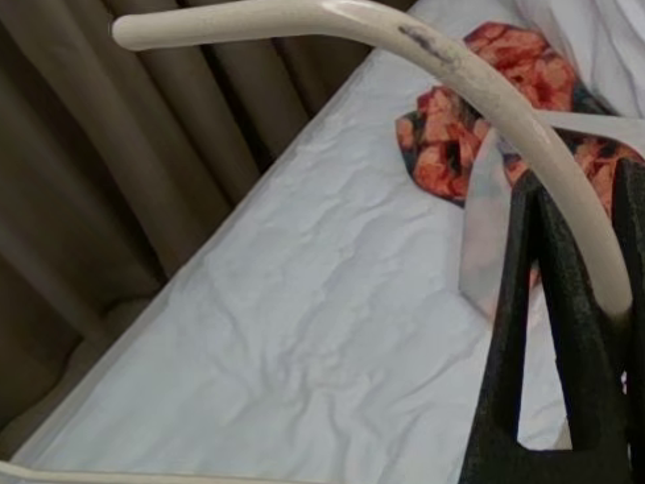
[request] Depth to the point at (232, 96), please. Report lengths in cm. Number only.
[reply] 192.2
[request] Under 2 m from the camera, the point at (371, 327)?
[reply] yes
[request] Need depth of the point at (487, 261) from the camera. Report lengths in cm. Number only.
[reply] 96.6
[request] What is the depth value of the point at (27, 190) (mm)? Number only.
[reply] 1832
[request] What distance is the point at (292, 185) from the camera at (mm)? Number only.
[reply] 1203
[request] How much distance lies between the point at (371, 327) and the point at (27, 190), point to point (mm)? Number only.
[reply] 1058
